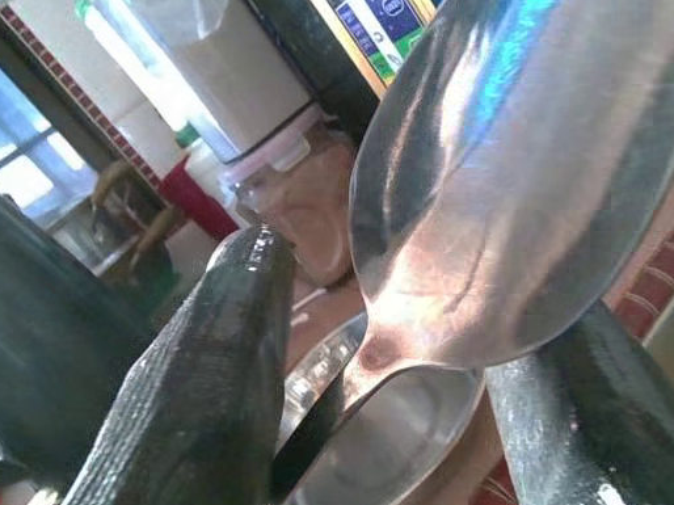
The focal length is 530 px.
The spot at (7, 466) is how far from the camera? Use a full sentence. The camera depth at the spot at (7, 466) is 16.1 in.
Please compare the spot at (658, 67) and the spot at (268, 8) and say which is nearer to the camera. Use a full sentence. Measured from the camera, the closer of the spot at (658, 67) and the spot at (268, 8) is the spot at (658, 67).
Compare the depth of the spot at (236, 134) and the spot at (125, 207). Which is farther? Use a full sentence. Of the spot at (236, 134) and the spot at (125, 207), the one with the larger depth is the spot at (125, 207).
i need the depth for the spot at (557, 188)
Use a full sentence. From the viewpoint of this photo, the spot at (557, 188) is 2.8 in away.
